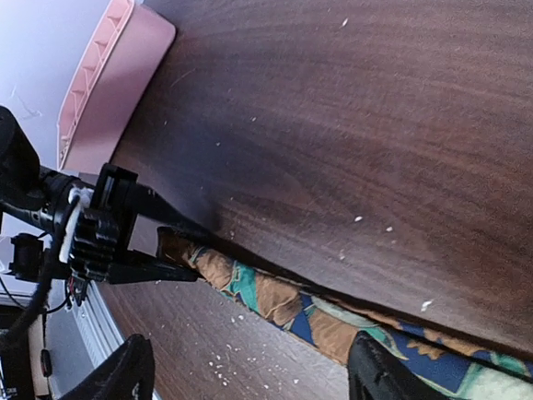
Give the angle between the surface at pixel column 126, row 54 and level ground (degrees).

84 degrees

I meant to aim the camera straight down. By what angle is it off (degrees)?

42 degrees

